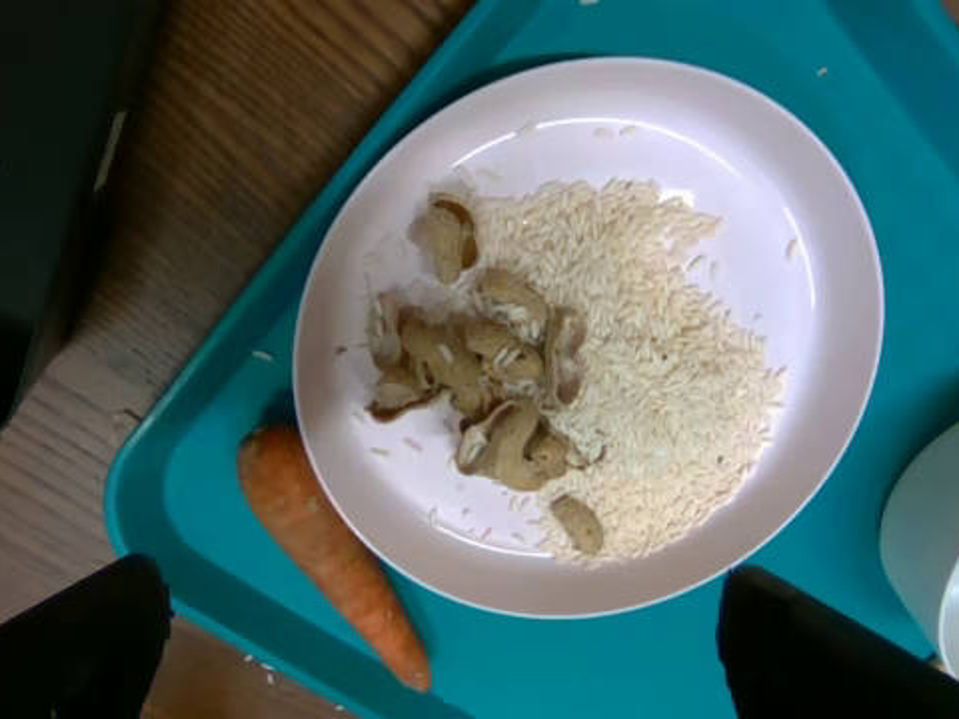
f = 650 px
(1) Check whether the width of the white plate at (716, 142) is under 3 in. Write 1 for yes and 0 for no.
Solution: 0
